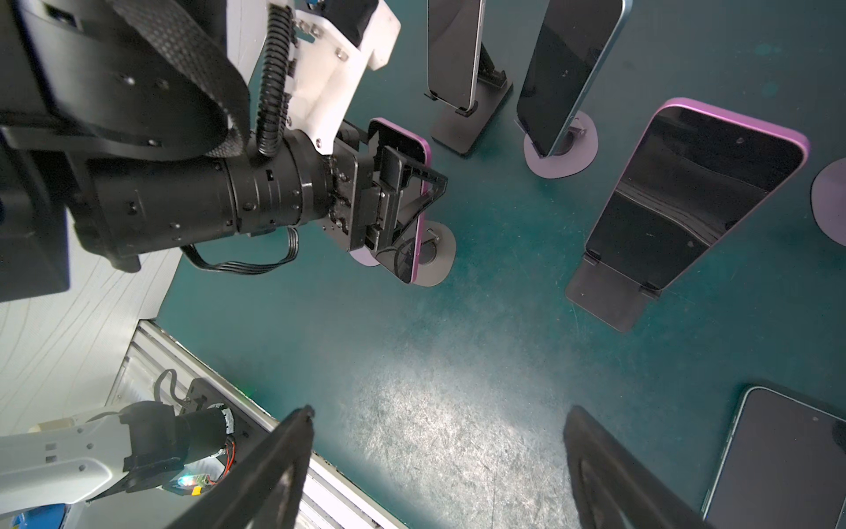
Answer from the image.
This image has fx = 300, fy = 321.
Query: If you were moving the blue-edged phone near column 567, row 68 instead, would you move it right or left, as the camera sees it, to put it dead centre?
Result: Left
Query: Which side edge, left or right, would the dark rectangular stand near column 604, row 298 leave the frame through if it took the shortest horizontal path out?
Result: Right
